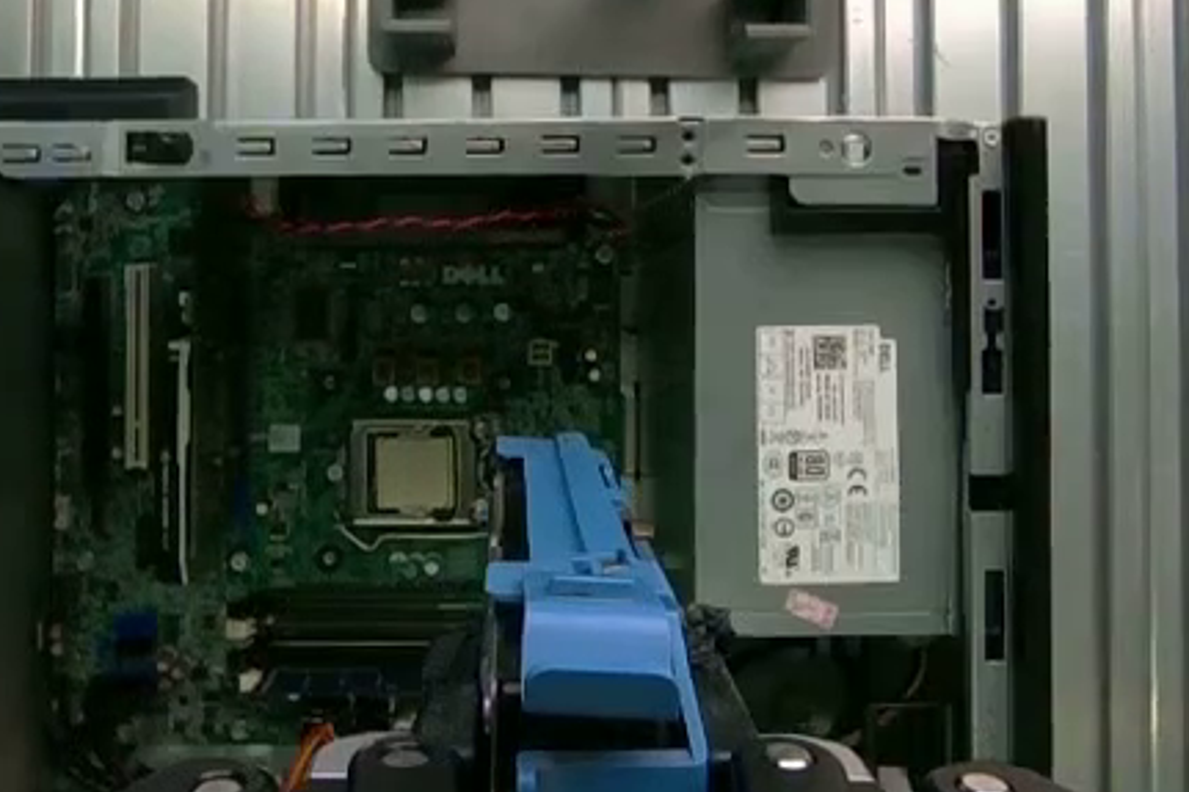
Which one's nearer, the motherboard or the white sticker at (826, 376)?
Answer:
the white sticker
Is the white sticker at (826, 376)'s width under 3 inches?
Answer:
yes
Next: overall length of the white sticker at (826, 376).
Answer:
3.0 inches
